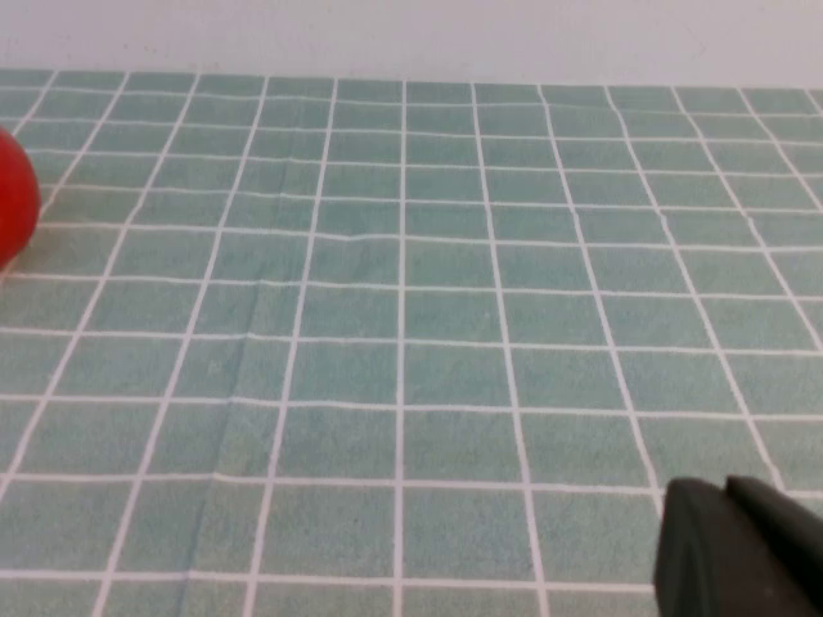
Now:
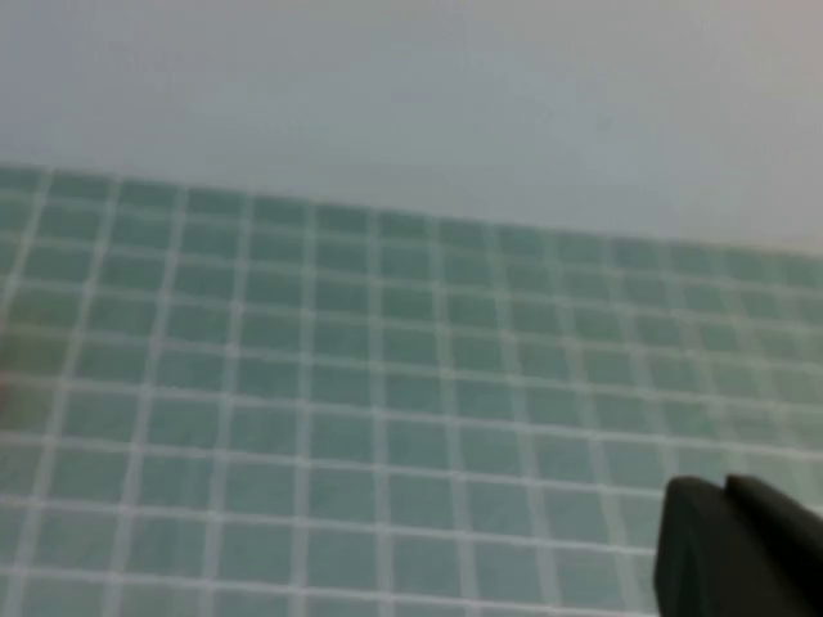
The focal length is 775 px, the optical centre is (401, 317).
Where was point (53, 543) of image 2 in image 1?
[101, 366]
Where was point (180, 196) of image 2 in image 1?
[261, 83]
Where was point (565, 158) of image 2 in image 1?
out of view
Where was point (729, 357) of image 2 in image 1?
out of view
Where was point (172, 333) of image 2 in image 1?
[251, 187]
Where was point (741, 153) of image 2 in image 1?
out of view
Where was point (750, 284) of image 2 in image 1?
out of view
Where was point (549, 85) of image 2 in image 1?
out of view
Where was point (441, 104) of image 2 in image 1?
out of view
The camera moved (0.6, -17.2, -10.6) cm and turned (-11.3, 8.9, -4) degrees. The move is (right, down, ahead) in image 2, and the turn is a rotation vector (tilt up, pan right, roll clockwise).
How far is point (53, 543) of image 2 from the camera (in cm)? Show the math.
Match in image 1: (101, 366)
Lens distortion: small
Without the rotation = (101, 366) rotated by (11.3, -8.9, 4) degrees = (-49, 183)
Parallax in y = 183 − 543 = -360 px
Pixels from centre = 183 − 317 = -134 px
Depth = (focal length × move down − pixels from centre × move ahead) / parallax = (775 × (-17.2) − (-134) × (-10.6)) / (-360) = (-13330 − 1420.4) / (-360) = -14750.4 / (-360) = 41.0 cm
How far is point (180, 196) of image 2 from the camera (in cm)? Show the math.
Match in image 1: (261, 83)
Lens distortion: small
Without the rotation = (261, 83) rotated by (11.3, -8.9, 4) degrees = (138, -127)
Parallax in y = -127 − 196 = -323 px
Pixels from centre = -127 − 317 = -444 px
Depth = (focal length × move down − pixels from centre × move ahead) / parallax = (775 × (-17.2) − (-444) × (-10.6)) / (-323) = (-13330 − 4706.4) / (-323) = -18036.4 / (-323) = 55.8 cm
